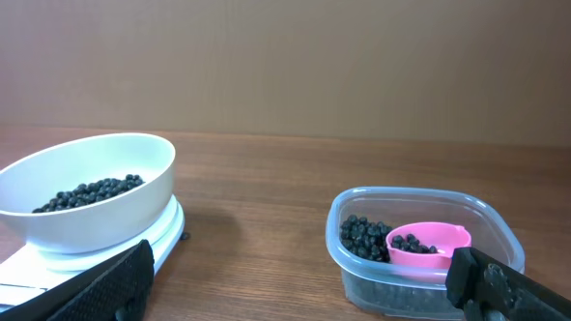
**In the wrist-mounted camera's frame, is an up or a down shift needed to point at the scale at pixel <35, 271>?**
Looks like down.

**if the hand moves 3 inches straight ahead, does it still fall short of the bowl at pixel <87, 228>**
Yes.

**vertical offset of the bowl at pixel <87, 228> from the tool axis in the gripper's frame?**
Go 4.2 inches down.

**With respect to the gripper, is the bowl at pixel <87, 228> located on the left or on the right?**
left

